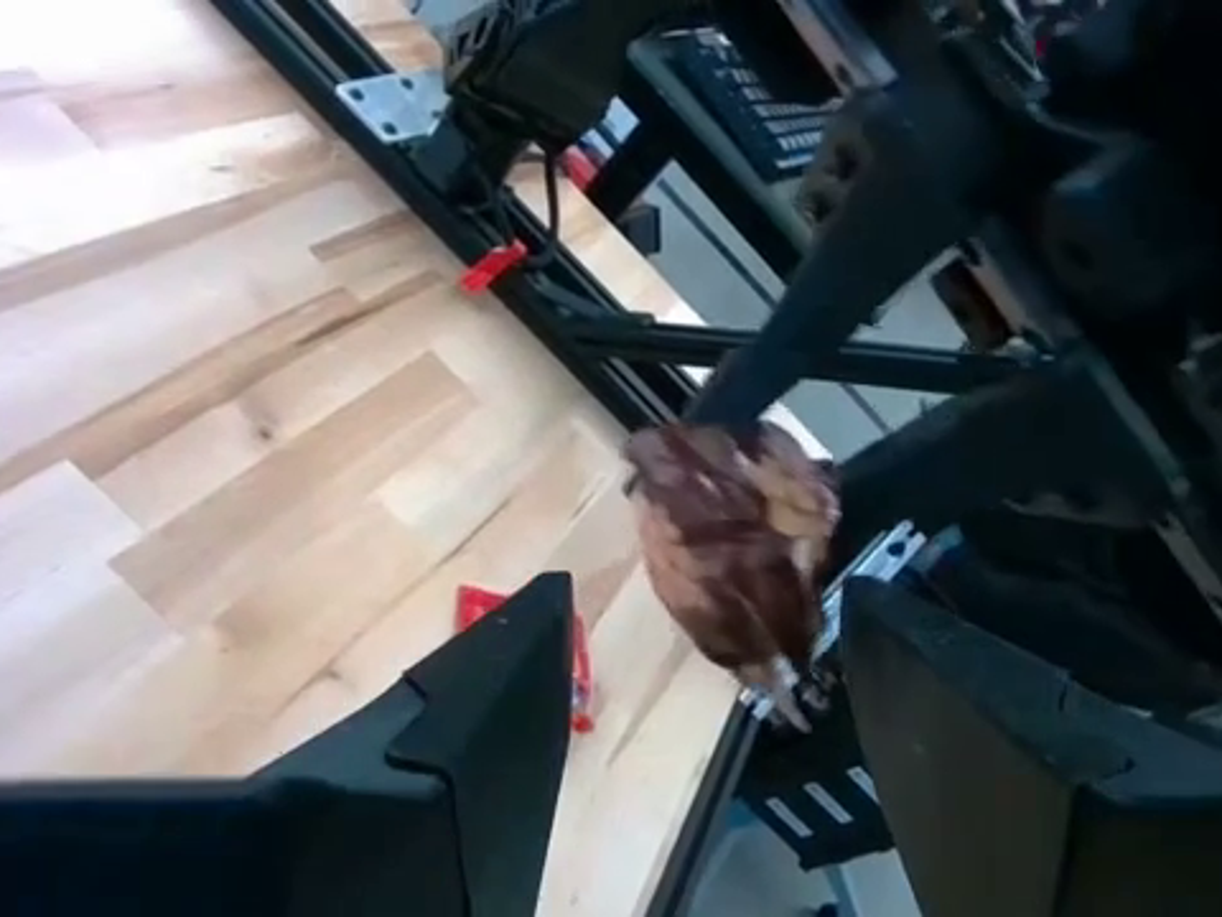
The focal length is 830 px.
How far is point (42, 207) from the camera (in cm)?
37.8
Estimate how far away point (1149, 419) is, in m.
0.141
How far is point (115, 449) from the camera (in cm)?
34.3
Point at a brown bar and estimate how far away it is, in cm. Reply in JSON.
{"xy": [731, 541], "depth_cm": 11.5}
